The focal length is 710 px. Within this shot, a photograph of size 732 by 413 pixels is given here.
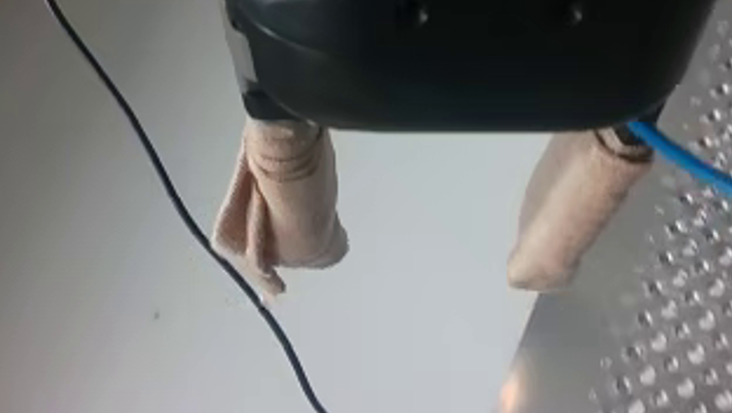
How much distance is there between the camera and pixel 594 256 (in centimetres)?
42.9

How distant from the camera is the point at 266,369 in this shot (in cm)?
129.2

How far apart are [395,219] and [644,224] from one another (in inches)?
35.15

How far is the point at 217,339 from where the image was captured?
1359 millimetres

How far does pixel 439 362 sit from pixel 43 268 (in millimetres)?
960

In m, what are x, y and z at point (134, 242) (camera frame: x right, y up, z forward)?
(-0.493, -0.078, 1.547)

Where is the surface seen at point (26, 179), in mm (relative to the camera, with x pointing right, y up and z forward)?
(-829, 66, 1785)

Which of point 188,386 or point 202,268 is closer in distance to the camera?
point 188,386

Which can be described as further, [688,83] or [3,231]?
[3,231]

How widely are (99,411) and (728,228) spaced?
128.3cm

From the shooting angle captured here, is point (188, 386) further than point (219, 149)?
No

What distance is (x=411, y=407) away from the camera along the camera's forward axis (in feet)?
3.825

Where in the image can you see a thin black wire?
[177,198]

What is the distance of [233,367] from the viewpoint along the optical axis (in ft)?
4.329

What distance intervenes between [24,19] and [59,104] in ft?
1.397

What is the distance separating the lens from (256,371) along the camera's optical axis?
1296 millimetres

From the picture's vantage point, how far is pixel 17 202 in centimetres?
175.9

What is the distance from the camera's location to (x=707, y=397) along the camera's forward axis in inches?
14.66
